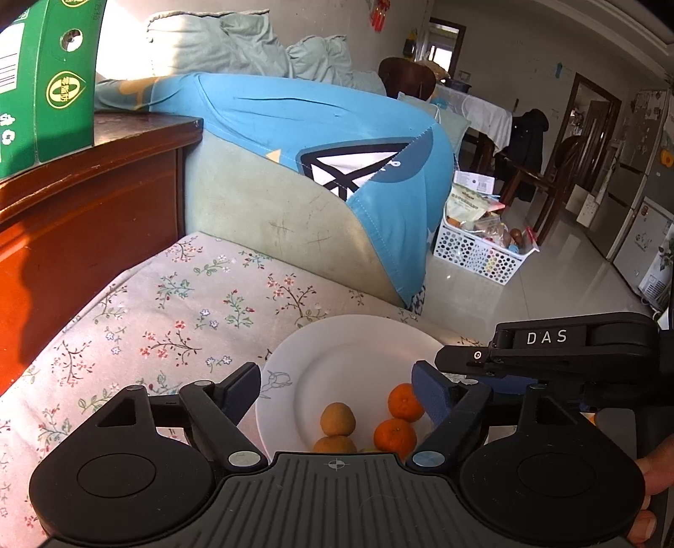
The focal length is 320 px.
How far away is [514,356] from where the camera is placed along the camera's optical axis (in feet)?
0.416

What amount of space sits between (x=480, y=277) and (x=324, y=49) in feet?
3.417

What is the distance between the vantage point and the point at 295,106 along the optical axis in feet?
0.921

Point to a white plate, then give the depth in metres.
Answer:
[337, 362], 0.284 metres

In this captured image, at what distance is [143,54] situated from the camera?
0.359 metres

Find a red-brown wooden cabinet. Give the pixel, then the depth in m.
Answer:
(84, 202), 0.220 m

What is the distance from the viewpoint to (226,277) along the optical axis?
345mm

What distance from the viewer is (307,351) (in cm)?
27.8

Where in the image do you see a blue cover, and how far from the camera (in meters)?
(337,139), 0.286 meters

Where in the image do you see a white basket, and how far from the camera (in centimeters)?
(480, 253), 112.6 centimeters

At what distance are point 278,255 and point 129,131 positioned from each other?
23.4 cm

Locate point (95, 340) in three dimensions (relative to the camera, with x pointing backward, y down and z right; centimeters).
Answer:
(-23.6, 4.7, -23.4)

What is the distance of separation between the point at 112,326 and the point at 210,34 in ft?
1.921

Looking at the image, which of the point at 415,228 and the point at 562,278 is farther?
the point at 562,278

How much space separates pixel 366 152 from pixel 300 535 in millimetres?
302

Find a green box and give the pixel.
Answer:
(46, 80)

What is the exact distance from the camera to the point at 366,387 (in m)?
0.270

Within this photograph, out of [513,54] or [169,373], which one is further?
[513,54]

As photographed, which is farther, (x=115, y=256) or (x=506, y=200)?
(x=506, y=200)

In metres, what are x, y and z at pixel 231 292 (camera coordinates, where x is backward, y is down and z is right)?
(-0.329, 0.001, -0.115)

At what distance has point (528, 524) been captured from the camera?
3.5cm

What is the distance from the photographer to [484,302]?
1082 mm
